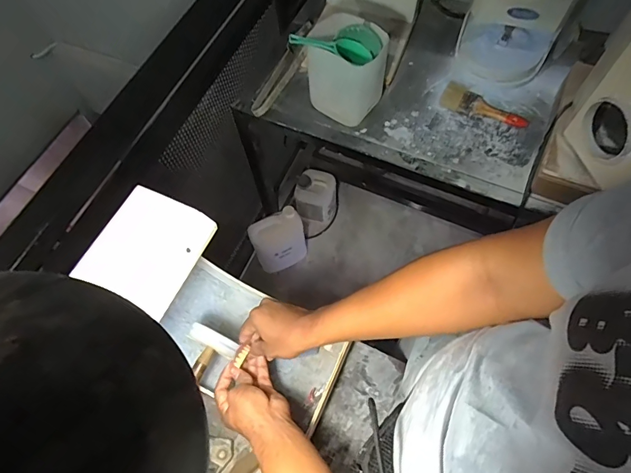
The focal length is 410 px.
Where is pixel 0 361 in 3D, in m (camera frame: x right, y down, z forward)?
(-0.104, 0.041, 0.135)

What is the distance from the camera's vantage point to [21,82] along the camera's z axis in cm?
206.7

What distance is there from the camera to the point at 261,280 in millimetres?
1558

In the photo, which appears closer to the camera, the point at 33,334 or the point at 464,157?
the point at 33,334

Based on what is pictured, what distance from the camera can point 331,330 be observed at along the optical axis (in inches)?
20.72

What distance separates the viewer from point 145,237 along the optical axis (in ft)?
1.53

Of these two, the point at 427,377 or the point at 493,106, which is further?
the point at 493,106

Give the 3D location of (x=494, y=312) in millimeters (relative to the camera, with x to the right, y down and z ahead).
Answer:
(184, 78, 421)

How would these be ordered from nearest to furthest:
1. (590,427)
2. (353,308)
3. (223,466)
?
(590,427), (353,308), (223,466)

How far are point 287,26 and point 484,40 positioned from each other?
512 mm

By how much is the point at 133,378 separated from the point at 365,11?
3.604 feet

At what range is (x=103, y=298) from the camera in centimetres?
18.8

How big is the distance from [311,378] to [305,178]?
90.2 centimetres

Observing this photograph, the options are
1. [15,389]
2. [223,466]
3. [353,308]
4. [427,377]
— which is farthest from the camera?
[223,466]

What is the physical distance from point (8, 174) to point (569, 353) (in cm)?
254.1

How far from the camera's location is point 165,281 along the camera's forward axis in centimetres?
45.2

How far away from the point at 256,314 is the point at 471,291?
0.967ft

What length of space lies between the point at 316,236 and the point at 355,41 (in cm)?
86.0

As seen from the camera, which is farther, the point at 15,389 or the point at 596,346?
the point at 596,346

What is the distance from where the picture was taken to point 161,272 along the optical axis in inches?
17.89

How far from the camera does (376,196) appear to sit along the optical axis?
1.59 metres

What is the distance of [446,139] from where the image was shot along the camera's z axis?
90.7 centimetres

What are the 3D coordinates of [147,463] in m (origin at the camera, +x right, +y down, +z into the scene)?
(-0.065, 0.087, 0.158)
